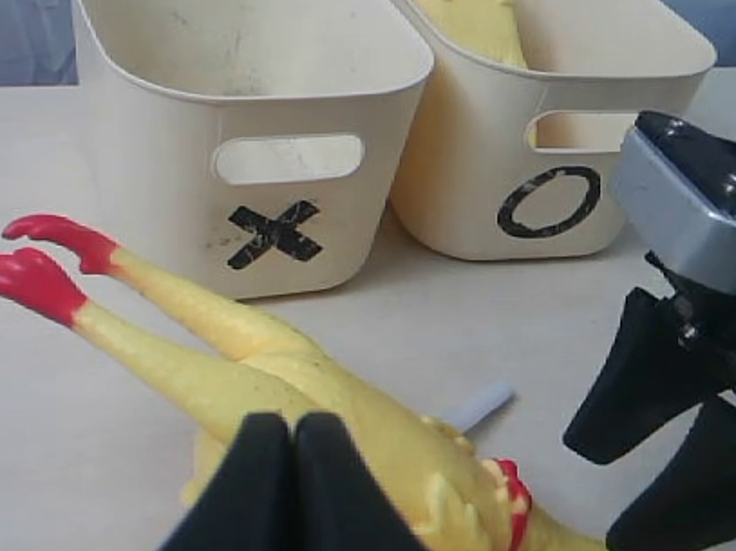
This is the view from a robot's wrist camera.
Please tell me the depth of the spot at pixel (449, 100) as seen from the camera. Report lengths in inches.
Approx. 20.3 inches.

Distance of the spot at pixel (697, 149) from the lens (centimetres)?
Approx. 28.5 centimetres.

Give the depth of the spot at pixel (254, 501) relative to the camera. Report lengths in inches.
Approx. 3.6 inches.

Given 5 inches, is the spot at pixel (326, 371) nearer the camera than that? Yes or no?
No.

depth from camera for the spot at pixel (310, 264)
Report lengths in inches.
Approx. 20.1 inches.

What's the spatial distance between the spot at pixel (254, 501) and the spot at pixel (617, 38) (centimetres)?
Approx. 60.7 centimetres.

